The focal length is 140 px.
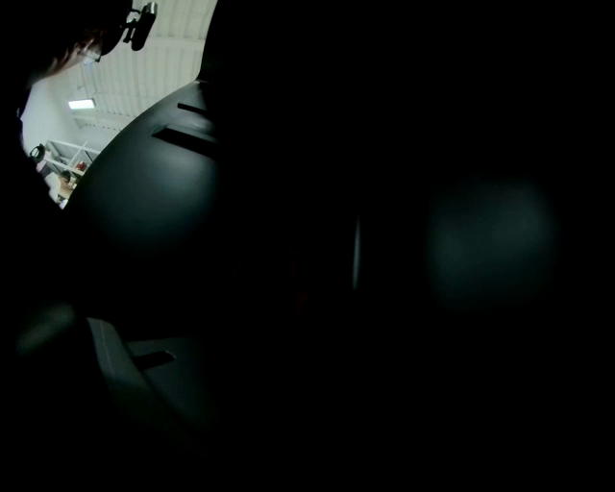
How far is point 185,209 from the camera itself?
97mm

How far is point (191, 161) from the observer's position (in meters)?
0.10

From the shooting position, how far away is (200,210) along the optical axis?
0.10 meters
